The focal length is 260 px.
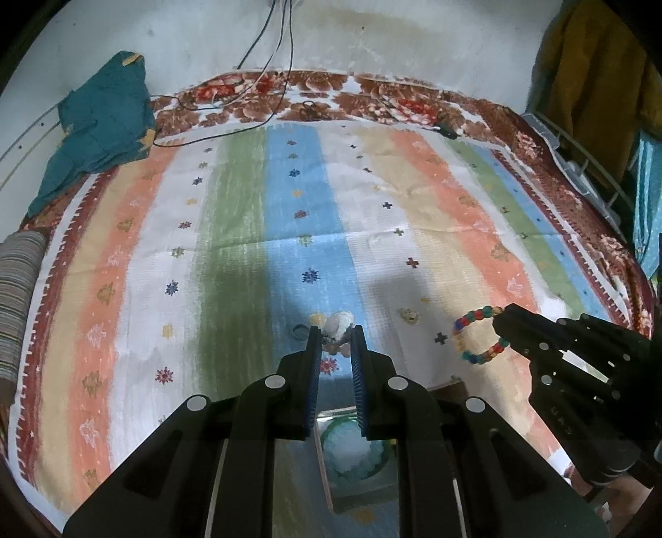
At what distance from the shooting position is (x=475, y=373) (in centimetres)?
26.1

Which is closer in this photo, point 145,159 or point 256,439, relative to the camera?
point 256,439

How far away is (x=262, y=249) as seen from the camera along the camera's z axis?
337 mm

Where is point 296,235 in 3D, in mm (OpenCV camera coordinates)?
(-55, -54, 357)

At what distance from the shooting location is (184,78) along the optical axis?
579 mm

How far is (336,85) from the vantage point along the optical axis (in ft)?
2.230

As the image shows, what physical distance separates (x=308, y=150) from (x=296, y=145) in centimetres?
3.3

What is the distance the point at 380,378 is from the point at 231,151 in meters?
0.542

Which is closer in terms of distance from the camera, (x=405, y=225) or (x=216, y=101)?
(x=405, y=225)

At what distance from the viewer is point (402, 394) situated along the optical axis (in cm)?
6.9

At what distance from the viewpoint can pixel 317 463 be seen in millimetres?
194

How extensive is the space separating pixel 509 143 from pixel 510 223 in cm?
57.6

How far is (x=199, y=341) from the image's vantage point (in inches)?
9.84

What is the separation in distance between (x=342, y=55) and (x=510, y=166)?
69.5 cm

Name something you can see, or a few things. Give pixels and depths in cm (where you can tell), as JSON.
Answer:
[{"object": "wooden jewelry box", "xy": [352, 455], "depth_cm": 20.1}, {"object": "striped bolster", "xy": [17, 306]}, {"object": "teal cloth", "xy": [99, 128]}, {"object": "striped blanket", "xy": [248, 232], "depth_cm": 35.1}, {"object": "wire rack", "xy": [579, 162]}]

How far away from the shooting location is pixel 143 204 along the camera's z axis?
0.360m

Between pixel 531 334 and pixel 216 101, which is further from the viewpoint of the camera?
pixel 216 101

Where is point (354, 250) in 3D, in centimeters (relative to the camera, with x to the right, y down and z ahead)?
(2.6, -3.2, 35.0)
